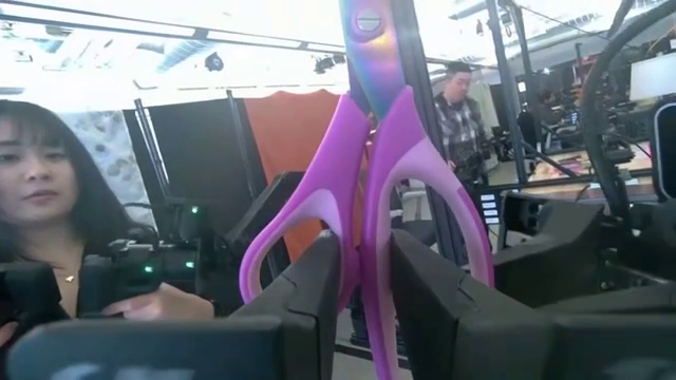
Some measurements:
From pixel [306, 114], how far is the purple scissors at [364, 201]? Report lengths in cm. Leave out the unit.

239

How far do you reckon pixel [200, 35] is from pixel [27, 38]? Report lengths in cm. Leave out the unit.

120

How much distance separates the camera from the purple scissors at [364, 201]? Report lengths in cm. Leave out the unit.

10

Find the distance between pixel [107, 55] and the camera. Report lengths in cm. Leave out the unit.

280

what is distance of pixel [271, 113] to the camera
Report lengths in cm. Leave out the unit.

224

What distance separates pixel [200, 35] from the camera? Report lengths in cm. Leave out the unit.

302

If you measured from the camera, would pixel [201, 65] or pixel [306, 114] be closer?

pixel [306, 114]

